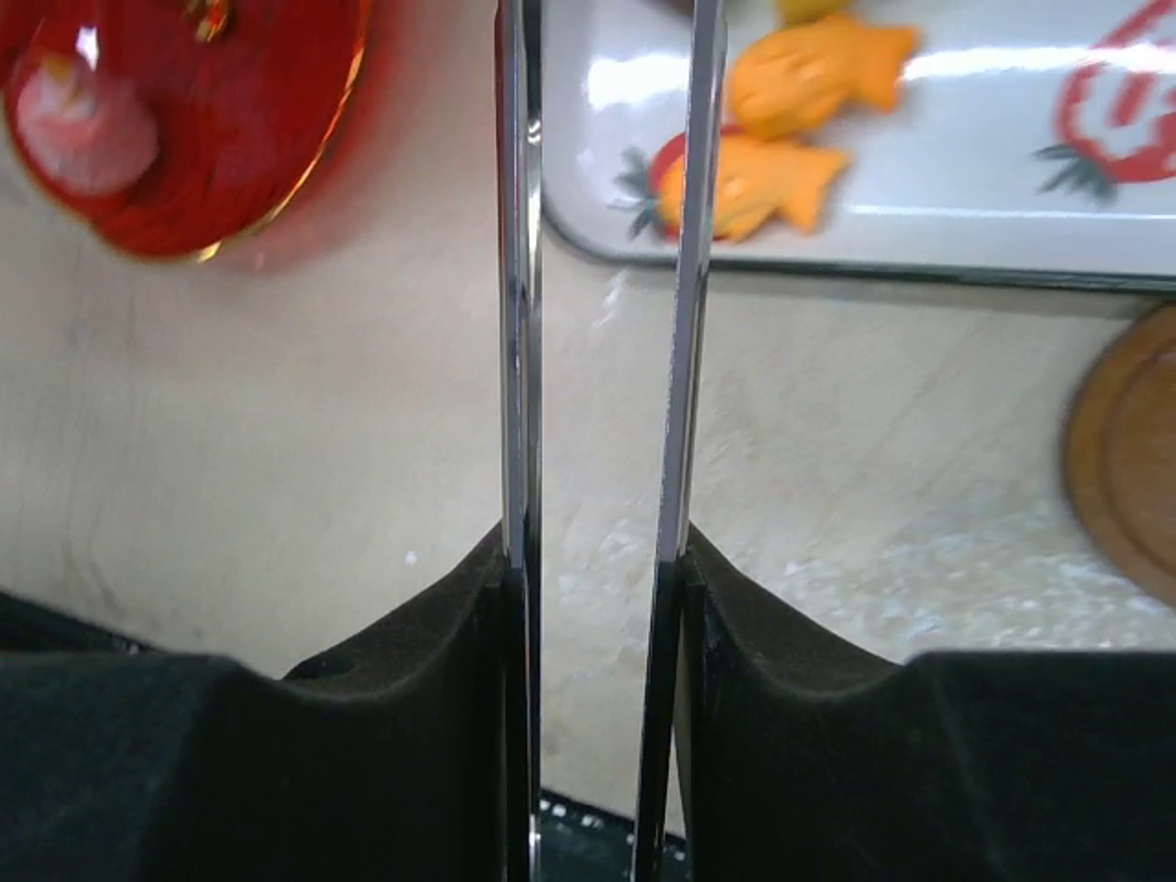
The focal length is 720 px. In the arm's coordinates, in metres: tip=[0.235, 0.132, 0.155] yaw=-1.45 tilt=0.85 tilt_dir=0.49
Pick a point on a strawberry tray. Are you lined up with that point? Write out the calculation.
Strawberry tray: pixel (1018, 166)
Spot straight below the gripper: (737, 450)
Gap right in the image ~ 0.091 m
Gap up in the image ~ 0.097 m
Image right, in the arm's axes = (cos(yaw), sin(yaw)) = (cos(-1.45), sin(-1.45)) = (0.121, -0.993)
Image up, in the arm's axes = (-sin(yaw), cos(yaw)) = (0.993, 0.121)
Move = gap right * image right + gap up * image up = 0.091 * (0.121, -0.993) + 0.097 * (0.993, 0.121) = (0.107, -0.079) m
New position = tip + move = (0.235, 0.132) + (0.107, -0.079) = (0.342, 0.053) m
Length of the move = sqrt(0.107**2 + (-0.079)**2) = 0.133 m
Lined up (within 0.02 m)? 0.133 >= 0.02, so no
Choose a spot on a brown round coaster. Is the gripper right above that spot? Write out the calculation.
Brown round coaster: pixel (1121, 440)
Spot straight below the gripper: (737, 450)
Gap right in the image ~ 0.124 m
Gap up in the image ~ 0.010 m
Image right, in the arm's axes = (cos(yaw), sin(yaw)) = (cos(-1.45), sin(-1.45)) = (0.121, -0.993)
Image up, in the arm's axes = (-sin(yaw), cos(yaw)) = (0.993, 0.121)
Move = gap right * image right + gap up * image up = 0.124 * (0.121, -0.993) + 0.010 * (0.993, 0.121) = (0.025, -0.122) m
New position = tip + move = (0.235, 0.132) + (0.025, -0.122) = (0.260, 0.010) m
Length of the move = sqrt(0.025**2 + (-0.122)**2) = 0.125 m
Lined up (within 0.02 m)? 0.125 >= 0.02, so no
